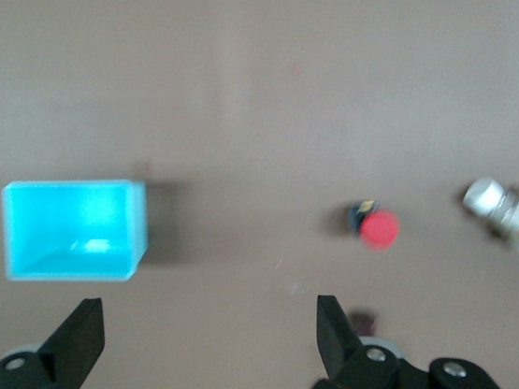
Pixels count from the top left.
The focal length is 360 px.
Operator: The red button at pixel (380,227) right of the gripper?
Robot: Yes.
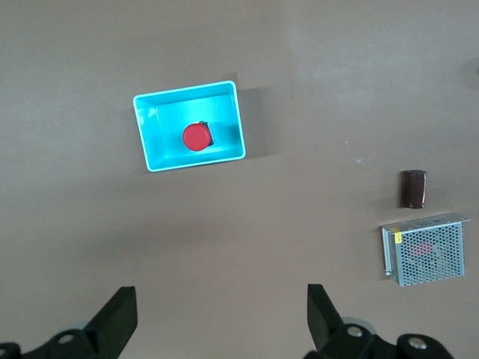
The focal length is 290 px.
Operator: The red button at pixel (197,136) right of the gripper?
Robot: No.
